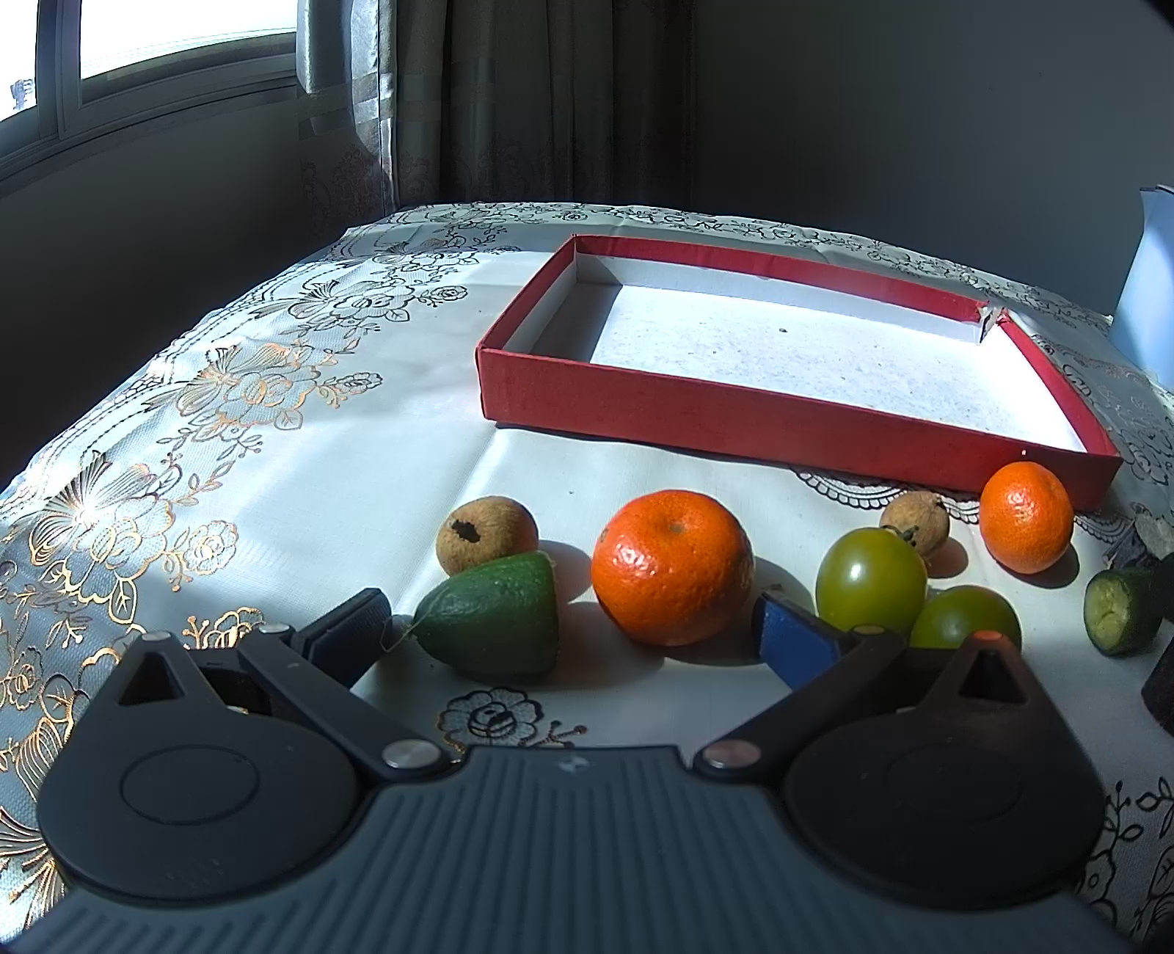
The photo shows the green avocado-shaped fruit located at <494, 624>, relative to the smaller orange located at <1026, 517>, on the left.
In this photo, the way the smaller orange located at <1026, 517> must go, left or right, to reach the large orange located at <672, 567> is left.
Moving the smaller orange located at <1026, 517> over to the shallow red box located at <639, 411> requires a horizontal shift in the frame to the left.
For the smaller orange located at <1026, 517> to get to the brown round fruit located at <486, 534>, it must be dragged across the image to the left.
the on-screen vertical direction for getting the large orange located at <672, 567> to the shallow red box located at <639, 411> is up
